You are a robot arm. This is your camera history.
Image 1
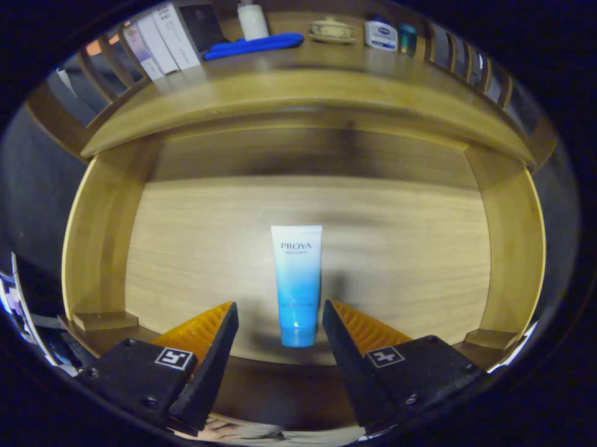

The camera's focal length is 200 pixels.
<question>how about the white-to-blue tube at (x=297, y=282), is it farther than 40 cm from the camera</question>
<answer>nope</answer>
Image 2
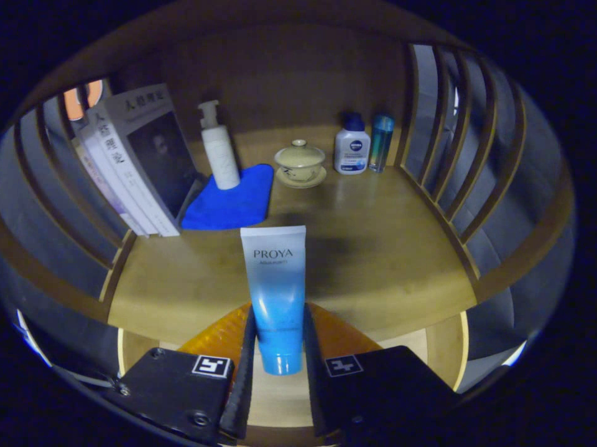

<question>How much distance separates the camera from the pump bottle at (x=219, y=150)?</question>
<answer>Maybe 28.9 cm.</answer>
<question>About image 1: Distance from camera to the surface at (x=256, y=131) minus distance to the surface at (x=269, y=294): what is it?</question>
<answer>The surface at (x=256, y=131) is 6.3 cm farther back.</answer>
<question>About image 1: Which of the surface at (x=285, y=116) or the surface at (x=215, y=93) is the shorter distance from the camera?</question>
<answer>It's the surface at (x=215, y=93).</answer>
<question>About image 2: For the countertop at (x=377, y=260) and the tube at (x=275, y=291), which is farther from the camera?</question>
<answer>That would be the countertop.</answer>
